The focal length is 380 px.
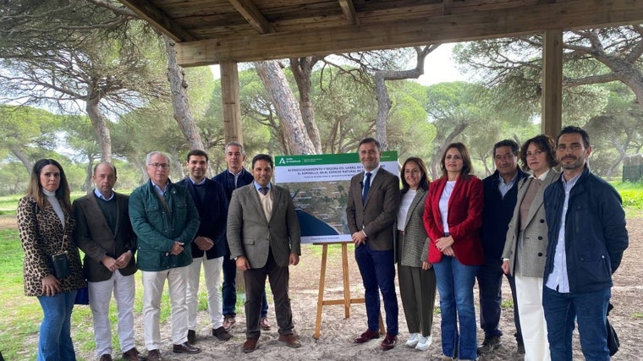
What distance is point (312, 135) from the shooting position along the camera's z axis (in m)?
8.30

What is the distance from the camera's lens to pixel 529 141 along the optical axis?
2725mm

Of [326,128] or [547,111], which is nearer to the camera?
[547,111]

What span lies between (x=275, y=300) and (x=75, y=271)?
1.61m

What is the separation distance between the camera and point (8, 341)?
3.86 m

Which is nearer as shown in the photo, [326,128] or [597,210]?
[597,210]

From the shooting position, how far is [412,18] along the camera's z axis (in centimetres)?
384

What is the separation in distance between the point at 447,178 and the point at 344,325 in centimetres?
195

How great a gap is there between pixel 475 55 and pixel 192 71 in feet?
30.6

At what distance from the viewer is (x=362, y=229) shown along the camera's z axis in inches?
131

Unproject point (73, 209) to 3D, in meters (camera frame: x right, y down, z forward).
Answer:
(-1.93, 0.22, 2.96)

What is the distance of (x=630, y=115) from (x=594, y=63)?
1233 centimetres

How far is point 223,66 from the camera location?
13.9 ft

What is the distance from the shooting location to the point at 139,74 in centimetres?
1047

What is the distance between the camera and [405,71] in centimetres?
975

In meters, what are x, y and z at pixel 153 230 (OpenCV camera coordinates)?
(-1.35, 0.40, 3.06)

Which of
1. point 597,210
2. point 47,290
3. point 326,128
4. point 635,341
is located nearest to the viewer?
point 597,210

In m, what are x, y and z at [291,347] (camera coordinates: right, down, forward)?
(-0.27, 1.52, 3.48)

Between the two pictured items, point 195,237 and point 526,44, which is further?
point 526,44

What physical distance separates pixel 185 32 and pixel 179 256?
2459 millimetres

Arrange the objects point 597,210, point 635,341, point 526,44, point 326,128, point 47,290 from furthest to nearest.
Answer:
point 326,128
point 526,44
point 635,341
point 47,290
point 597,210

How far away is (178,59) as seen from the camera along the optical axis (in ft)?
14.3

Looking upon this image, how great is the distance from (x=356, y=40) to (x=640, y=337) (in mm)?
3806
